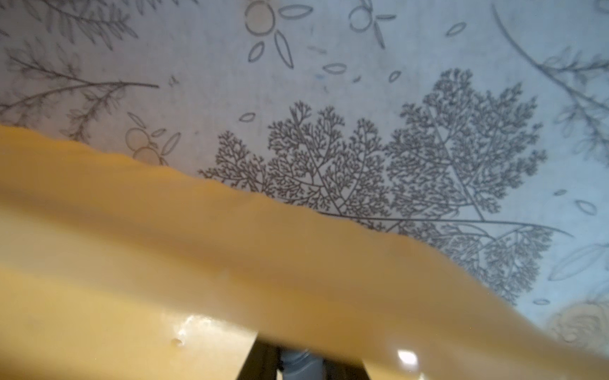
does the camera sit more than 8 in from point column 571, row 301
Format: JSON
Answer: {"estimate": false}
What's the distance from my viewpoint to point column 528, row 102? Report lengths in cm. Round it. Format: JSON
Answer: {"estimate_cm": 8}
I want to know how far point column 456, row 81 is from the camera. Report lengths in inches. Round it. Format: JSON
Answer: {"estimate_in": 3}
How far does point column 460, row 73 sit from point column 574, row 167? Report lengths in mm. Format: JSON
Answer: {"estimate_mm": 52}
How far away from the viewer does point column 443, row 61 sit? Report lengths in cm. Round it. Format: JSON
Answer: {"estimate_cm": 8}
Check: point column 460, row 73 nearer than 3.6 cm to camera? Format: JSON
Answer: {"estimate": false}
